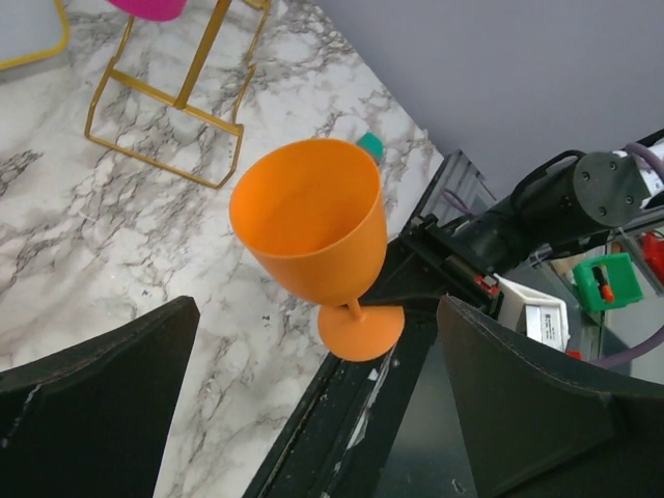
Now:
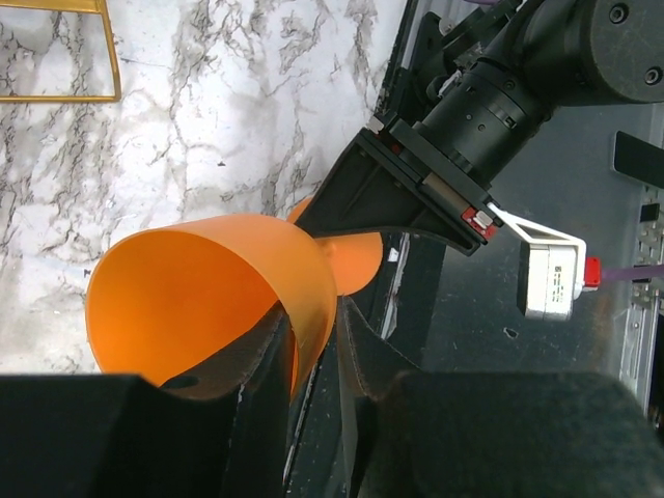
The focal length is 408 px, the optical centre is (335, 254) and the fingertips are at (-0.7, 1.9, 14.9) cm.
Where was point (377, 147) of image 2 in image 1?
[414, 241]
